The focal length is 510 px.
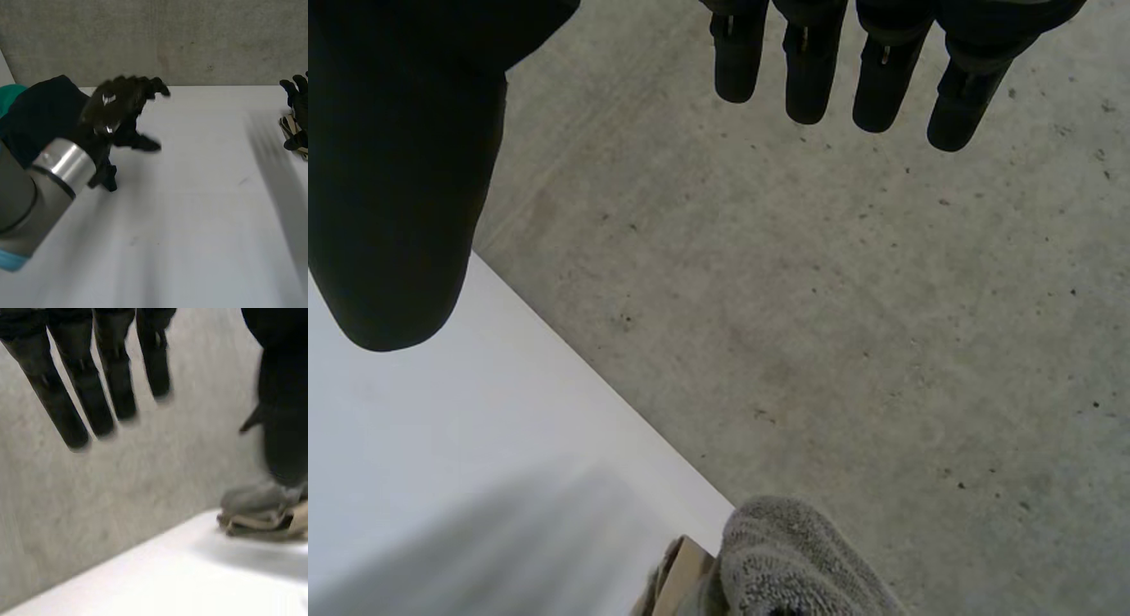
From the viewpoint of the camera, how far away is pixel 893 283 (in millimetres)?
612

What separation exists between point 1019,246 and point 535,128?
2.051 feet

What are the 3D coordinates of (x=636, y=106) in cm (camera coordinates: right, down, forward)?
(-10.1, -25.3, 65.0)

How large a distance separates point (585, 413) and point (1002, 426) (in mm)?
479

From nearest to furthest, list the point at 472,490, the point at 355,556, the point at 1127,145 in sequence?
the point at 355,556 → the point at 472,490 → the point at 1127,145

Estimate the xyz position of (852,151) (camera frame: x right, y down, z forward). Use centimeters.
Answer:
(16.9, -18.7, 62.0)

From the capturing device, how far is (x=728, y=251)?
0.63 m

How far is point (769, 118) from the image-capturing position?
2.071ft

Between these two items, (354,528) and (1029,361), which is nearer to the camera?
(354,528)

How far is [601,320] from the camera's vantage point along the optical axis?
649 mm

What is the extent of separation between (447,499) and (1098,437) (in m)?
0.67

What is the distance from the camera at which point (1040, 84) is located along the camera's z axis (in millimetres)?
597

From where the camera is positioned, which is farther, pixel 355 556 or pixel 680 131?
pixel 680 131

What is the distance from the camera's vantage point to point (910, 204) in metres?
0.61

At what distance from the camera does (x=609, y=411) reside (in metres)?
0.57

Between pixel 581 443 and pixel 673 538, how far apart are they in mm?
115

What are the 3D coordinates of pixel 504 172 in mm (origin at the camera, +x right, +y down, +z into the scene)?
(-279, -174, 667)

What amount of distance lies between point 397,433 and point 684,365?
378 millimetres

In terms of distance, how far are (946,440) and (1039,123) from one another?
1.293 feet

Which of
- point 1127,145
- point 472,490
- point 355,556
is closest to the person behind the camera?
point 355,556

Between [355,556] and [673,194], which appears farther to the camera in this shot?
[673,194]

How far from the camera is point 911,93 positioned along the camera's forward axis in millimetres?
612

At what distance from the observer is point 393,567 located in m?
0.22
